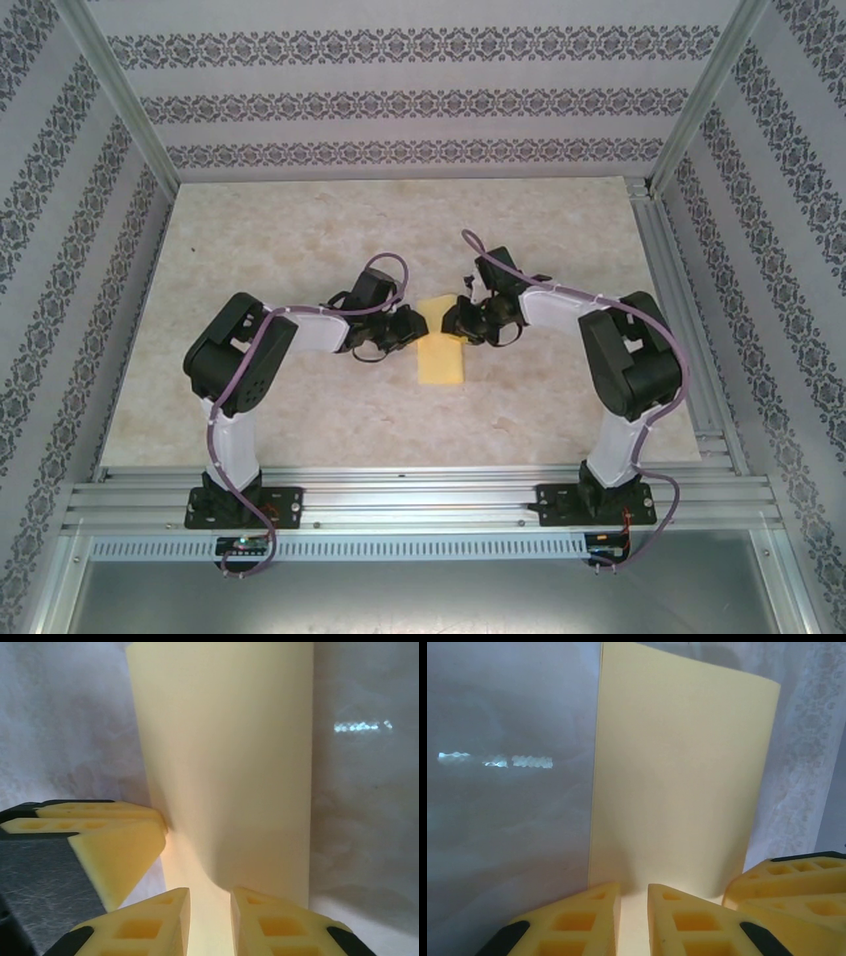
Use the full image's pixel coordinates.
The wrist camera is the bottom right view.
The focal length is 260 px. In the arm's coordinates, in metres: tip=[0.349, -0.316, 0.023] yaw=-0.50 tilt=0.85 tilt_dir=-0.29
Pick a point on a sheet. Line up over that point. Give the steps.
Sheet: pixel (682, 786)
Going straight down, the gripper lands at: (621, 887)
Gap right in the picture ≈ 0.035 m
Gap up in the picture ≈ 0.033 m
Picture right, in the arm's axes = (cos(yaw), sin(yaw)) = (cos(-0.50), sin(-0.50)) = (0.878, -0.479)
Picture up, in the arm's axes = (-sin(yaw), cos(yaw)) = (0.479, 0.878)
Move = gap right × picture right + gap up × picture up = 0.035 × (0.878, -0.479) + 0.033 × (0.479, 0.878) = (0.047, 0.012) m
New position = tip + move = (0.349, -0.316) + (0.047, 0.012) = (0.396, -0.304) m
Length of the move = √(0.047² + 0.012²) = 0.049 m
Lined up before the move (within 0.02 m)? 0.049 ≥ 0.02, so no
